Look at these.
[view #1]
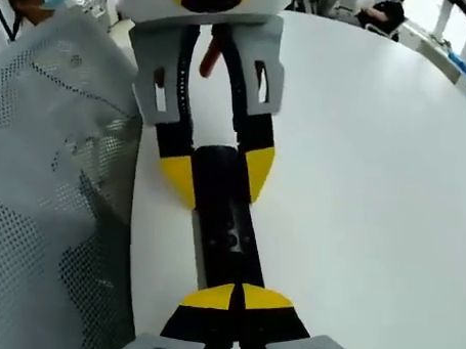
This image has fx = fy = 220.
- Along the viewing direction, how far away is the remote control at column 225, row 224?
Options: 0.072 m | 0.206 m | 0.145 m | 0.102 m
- 0.145 m
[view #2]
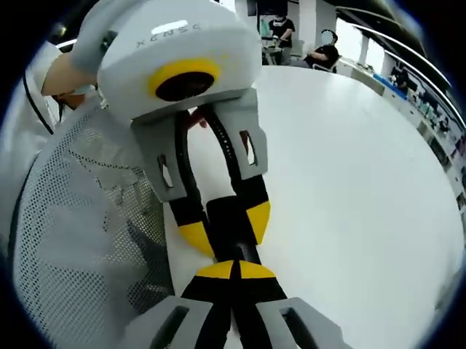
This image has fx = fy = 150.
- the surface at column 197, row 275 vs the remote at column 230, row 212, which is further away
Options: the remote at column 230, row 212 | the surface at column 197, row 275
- the remote at column 230, row 212
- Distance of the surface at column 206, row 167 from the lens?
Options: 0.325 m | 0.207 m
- 0.207 m
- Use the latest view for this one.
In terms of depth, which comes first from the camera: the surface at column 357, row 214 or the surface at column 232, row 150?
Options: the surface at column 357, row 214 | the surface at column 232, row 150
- the surface at column 232, row 150
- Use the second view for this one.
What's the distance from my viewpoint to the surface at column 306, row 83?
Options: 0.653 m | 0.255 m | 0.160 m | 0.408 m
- 0.408 m
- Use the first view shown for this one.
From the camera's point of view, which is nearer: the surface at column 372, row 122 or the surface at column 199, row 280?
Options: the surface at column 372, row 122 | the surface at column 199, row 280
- the surface at column 199, row 280
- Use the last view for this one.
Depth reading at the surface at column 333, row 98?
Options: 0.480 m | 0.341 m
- 0.341 m
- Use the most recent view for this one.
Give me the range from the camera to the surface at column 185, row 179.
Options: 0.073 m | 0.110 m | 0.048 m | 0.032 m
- 0.110 m
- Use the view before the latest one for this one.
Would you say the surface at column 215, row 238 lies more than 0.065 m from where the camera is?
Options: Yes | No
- Yes
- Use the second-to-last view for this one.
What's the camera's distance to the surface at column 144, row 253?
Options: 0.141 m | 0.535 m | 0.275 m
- 0.141 m
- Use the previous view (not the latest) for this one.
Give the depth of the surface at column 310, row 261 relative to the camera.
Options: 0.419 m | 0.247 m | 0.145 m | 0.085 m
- 0.145 m
